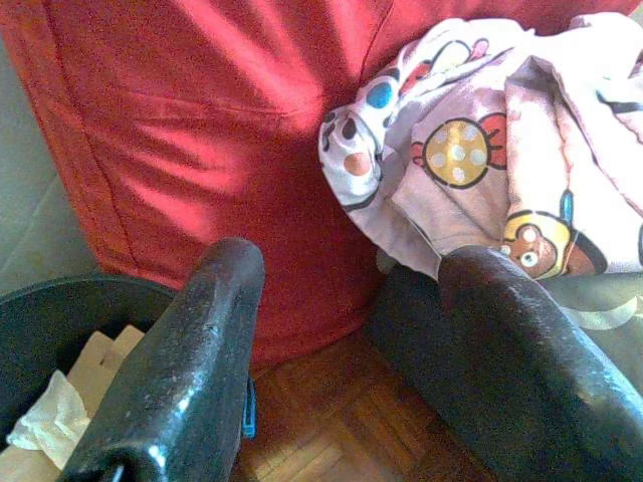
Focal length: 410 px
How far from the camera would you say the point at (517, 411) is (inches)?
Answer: 2.6 in or so.
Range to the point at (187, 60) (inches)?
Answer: Approximately 10.8 in.
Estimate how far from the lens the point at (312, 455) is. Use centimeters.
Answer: 60.1 cm or so.
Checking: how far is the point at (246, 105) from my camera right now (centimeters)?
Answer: I'd say 33.2 cm.
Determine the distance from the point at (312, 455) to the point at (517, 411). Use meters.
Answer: Around 0.611 m, point to point.
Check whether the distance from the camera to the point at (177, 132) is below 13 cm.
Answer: nope
